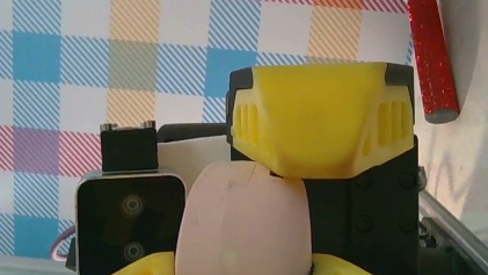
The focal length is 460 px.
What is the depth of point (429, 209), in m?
0.619
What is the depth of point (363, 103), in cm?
9.4
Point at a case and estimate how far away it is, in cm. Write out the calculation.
Location: (240, 273)
Edges: (174, 263), (309, 273)
Span in pixels = √((309 - 174)² + (273 - 263)²) = 135 px
Actual span ≈ 2.5 cm
Depth = focal length × actual span / span in pixels = 460 × 2.5 / 135 = 8.5 cm
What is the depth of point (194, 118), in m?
0.826
